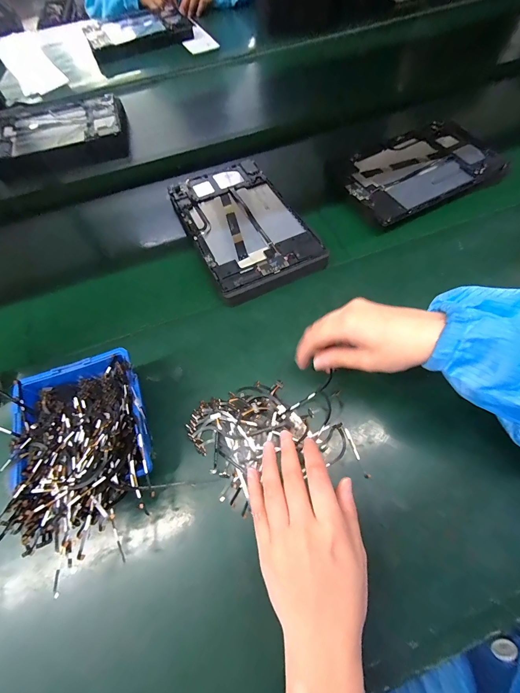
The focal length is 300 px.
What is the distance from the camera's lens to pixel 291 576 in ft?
0.711

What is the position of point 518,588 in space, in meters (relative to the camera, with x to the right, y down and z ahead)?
(0.223, 0.209, 0.261)

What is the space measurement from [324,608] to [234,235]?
411 mm

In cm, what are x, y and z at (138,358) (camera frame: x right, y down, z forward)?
(-15.2, 1.5, 37.6)

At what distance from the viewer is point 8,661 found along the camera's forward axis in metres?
0.289

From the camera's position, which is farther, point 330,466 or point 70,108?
point 70,108

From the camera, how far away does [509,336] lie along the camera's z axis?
22.4cm

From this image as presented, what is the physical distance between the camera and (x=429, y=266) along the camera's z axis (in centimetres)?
41.4

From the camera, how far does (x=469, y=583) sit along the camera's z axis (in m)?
0.265

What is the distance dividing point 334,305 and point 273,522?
263mm

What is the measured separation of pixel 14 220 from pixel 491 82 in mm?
1305

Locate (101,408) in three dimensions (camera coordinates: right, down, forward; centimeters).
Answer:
(-15.4, 6.0, 29.4)

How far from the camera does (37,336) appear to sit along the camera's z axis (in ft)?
1.343

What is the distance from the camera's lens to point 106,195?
0.548 meters

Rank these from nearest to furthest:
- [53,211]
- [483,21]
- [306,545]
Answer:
[306,545] → [53,211] → [483,21]

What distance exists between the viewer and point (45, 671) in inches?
11.38

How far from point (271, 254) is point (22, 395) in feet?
1.060

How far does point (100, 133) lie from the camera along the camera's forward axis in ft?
1.846

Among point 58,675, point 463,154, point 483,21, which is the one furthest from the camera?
point 483,21

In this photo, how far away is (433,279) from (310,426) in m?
0.263

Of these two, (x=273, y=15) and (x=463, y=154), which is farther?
(x=273, y=15)

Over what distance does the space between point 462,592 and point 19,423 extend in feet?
1.405

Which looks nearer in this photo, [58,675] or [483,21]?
[58,675]
